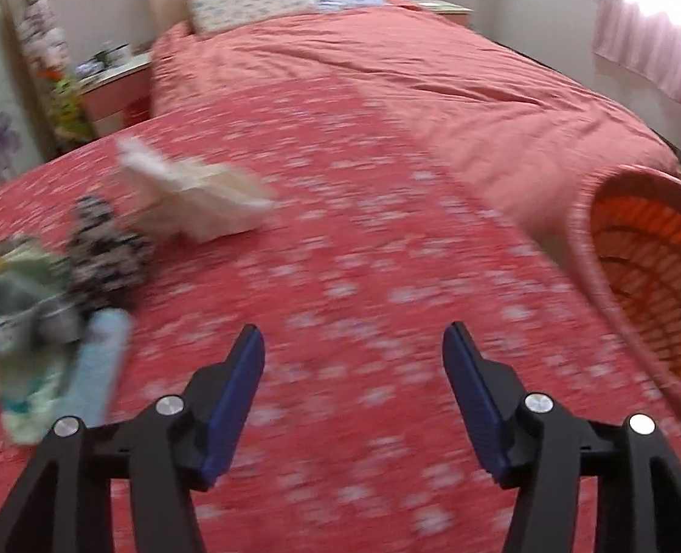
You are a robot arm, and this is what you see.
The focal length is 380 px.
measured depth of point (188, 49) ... 1.30 m.
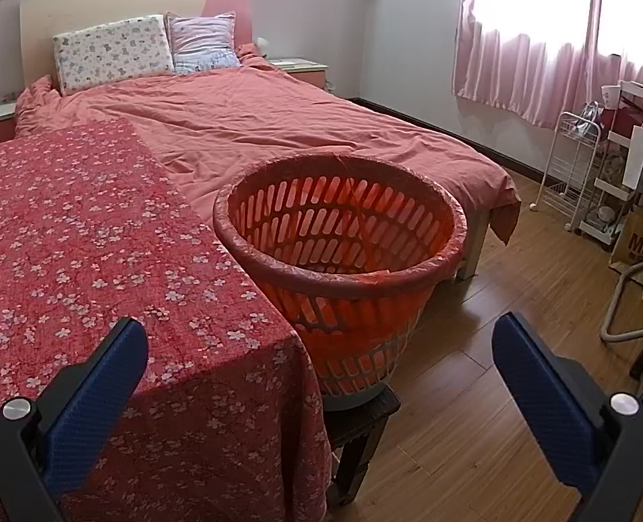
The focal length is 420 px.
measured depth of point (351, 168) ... 0.54 m.
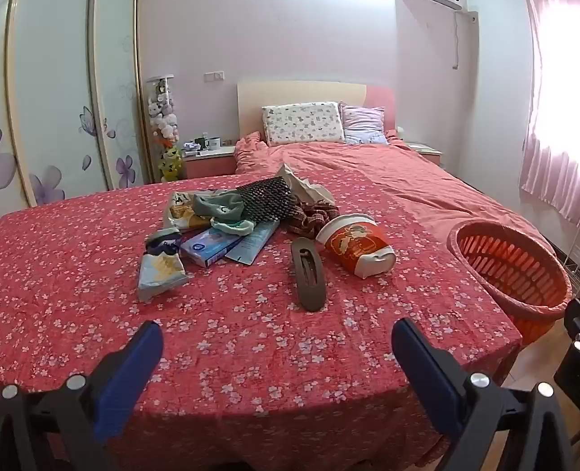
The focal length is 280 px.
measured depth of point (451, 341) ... 0.23 m.
